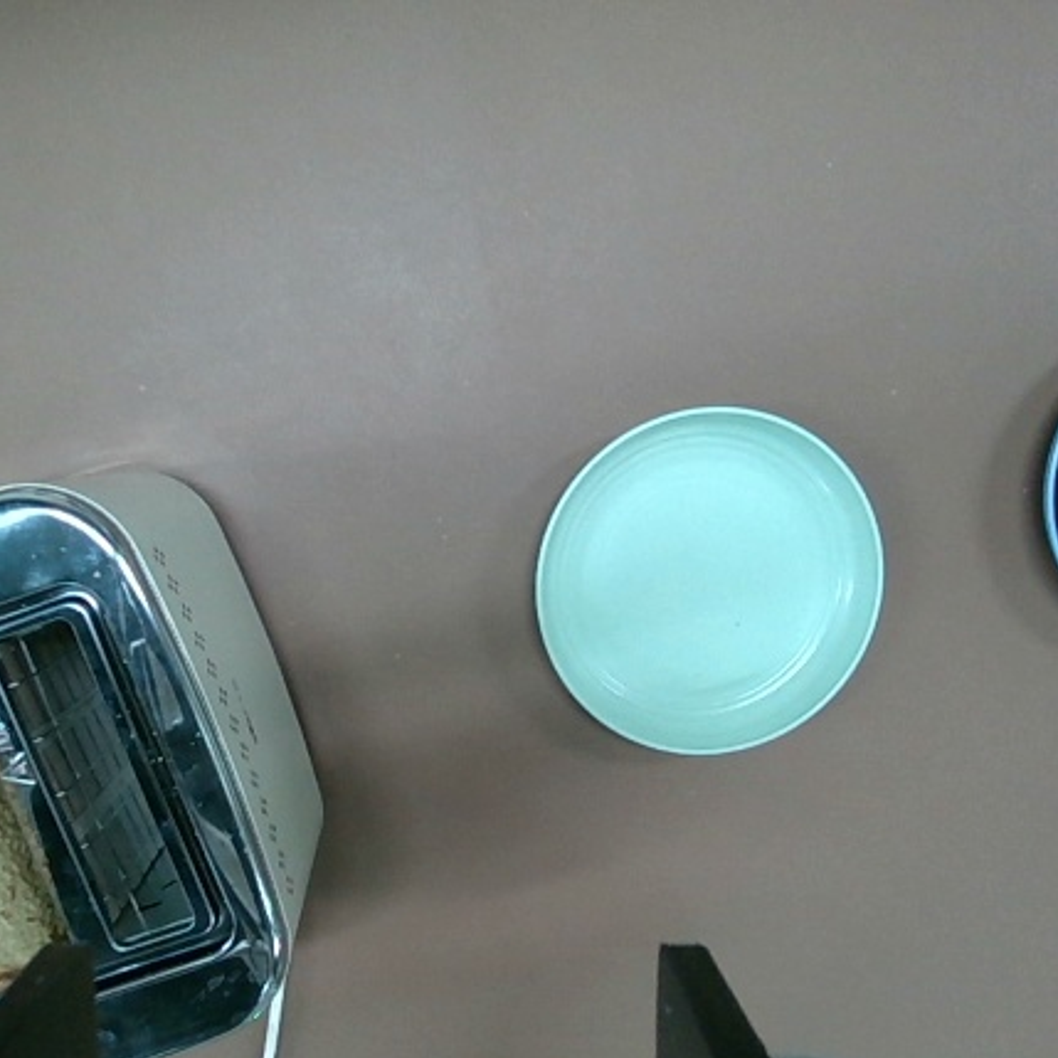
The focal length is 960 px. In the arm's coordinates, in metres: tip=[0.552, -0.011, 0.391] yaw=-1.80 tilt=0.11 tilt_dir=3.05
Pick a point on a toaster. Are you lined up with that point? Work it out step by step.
Toaster: pixel (77, 610)
Where the gripper would land: (411, 576)
Gap right in the picture ≈ -0.126 m
Gap up in the picture ≈ 0.020 m (measured parallel to the ground, though from here the point appears below the landing spot)
Picture right, in the arm's axes = (cos(yaw), sin(yaw)) = (cos(-1.80), sin(-1.80)) = (-0.227, -0.974)
Picture up, in the arm's axes = (-sin(yaw), cos(yaw)) = (0.974, -0.227)
Move = gap right × picture right + gap up × picture up = -0.126 × (-0.227, -0.974) + 0.020 × (0.974, -0.227) = (0.048, 0.118) m
Target = tip + move = (0.552, -0.011) + (0.048, 0.118) = (0.600, 0.107) m
Length of the move = √(0.048² + 0.118²) = 0.127 m
Lined up (within 0.02 m)? 0.127 ≥ 0.02, so no
